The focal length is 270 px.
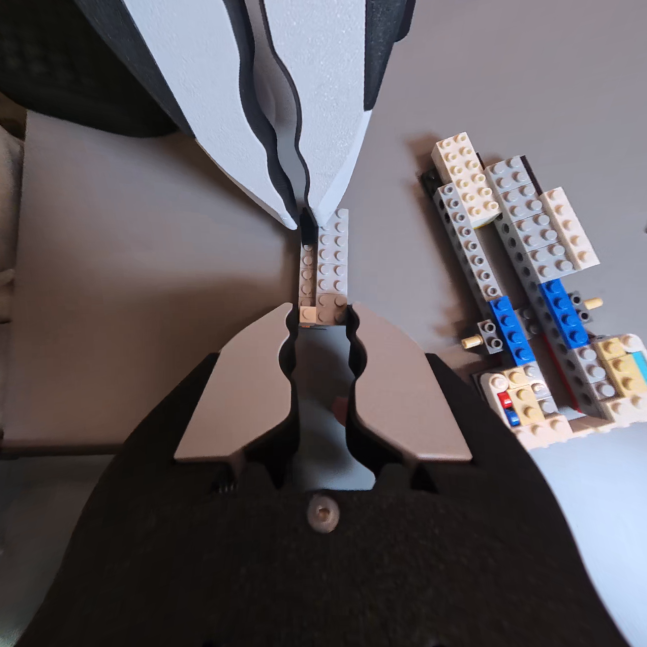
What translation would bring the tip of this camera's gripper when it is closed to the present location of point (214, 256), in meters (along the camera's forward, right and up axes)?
(0.024, -0.067, 0.033)

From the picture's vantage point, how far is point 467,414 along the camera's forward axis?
7.3 cm

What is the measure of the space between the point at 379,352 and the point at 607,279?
13.6cm

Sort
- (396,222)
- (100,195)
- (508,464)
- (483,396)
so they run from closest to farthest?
(508,464)
(483,396)
(396,222)
(100,195)

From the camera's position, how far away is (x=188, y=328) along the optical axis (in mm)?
165

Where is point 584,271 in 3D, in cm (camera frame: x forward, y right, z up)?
(13.9, 13.4, 2.7)

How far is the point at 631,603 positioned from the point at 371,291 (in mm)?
183

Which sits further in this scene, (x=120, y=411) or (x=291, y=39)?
(x=120, y=411)

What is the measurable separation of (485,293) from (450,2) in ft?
0.604

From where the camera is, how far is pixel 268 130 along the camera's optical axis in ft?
0.344

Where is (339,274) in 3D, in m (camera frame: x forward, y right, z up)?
(0.138, 0.008, 0.025)

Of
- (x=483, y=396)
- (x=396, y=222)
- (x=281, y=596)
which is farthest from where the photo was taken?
(x=396, y=222)

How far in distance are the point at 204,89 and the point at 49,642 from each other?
130 millimetres

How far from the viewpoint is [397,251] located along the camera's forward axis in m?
0.154

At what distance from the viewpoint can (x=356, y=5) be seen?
2.77 inches

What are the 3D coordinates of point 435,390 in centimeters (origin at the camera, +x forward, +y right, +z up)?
(8.0, 3.3, -2.0)

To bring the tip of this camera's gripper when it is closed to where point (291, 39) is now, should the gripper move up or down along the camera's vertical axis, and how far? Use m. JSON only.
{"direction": "up", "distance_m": 0.071}

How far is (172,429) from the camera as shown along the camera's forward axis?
69 millimetres

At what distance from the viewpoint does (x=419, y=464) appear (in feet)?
0.204

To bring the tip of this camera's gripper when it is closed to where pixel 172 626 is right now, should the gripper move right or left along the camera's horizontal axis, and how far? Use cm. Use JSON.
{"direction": "left", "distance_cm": 2.1}

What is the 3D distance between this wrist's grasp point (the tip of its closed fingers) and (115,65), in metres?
0.202

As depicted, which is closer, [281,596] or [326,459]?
[281,596]

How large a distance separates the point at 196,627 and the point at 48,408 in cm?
20.5

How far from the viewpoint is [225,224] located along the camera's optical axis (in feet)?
0.557

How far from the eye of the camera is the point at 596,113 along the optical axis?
147mm

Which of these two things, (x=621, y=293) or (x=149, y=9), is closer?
(x=149, y=9)

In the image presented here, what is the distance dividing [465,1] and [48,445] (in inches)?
14.69
